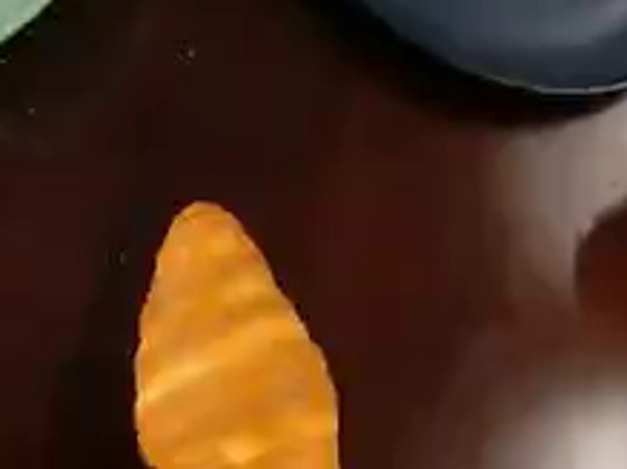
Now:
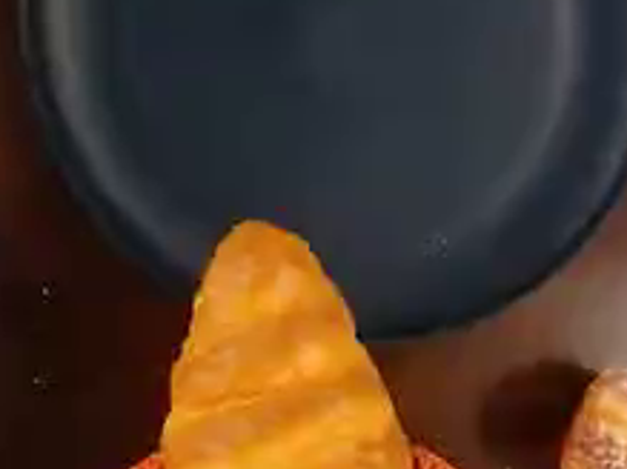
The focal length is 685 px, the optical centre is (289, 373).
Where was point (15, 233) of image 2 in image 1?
out of view
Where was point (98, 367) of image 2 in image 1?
[251, 56]
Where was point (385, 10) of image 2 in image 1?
out of view
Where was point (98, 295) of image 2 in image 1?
out of view
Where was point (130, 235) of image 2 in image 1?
out of view
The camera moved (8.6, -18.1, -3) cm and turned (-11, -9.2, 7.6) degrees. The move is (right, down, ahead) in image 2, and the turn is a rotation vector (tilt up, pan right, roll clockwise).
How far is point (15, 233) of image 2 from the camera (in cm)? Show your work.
Match in image 1: out of view, so can't triangulate
Depth ≈ 27.8 cm
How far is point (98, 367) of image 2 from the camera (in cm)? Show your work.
Match in image 1: (251, 56)
Lens distortion: small
Corrected for the turn = (251, 56) rotated by (11, 9.2, -7.6) degrees = (307, -119)
Disparity in y = -119 - 367 = -486 px
Pixels from centre = -119 - 373 = -492 px
Depth = (focal length * move down - pixels from centre * move ahead) / disparity = (685 * (-18.1) - (-492) * (-3)) / (-486) = (-12398.5 - 1476) / (-486) = -13874.5 / (-486) = 28.5 cm
